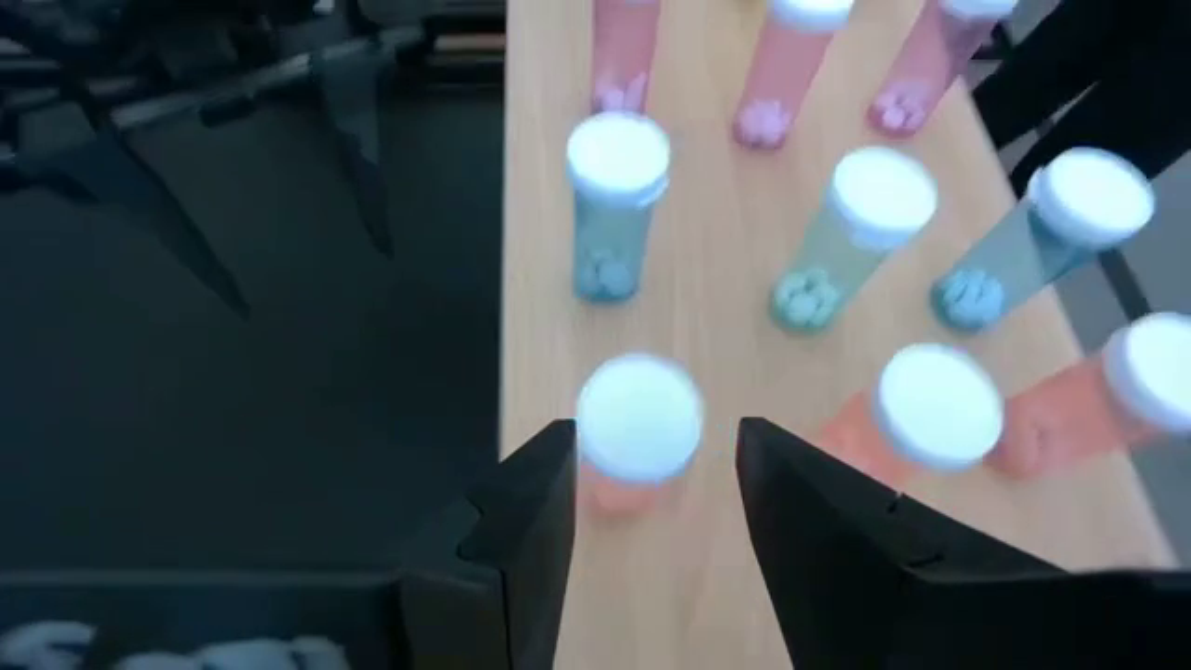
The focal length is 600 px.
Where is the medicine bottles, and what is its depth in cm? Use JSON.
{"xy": [879, 201], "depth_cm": 15.6}
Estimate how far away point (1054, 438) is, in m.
0.164
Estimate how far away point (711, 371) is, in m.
0.198
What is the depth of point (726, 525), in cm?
17.6
